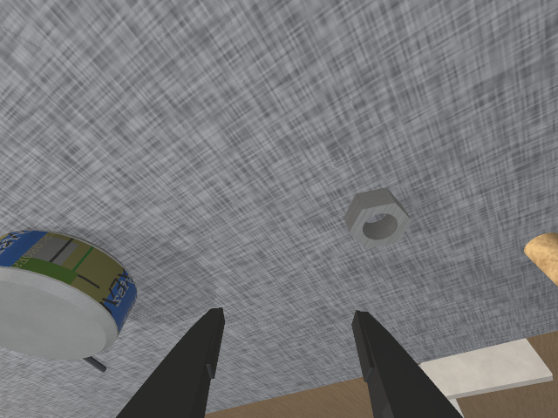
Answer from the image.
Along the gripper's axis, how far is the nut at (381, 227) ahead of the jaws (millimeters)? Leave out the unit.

34

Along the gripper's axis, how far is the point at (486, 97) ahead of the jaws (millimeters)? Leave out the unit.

39

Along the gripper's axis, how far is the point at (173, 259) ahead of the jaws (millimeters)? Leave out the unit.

41

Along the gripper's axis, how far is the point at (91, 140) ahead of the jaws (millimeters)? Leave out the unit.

40

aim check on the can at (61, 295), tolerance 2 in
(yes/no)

No

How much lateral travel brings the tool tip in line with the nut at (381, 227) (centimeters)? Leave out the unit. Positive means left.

-4.8

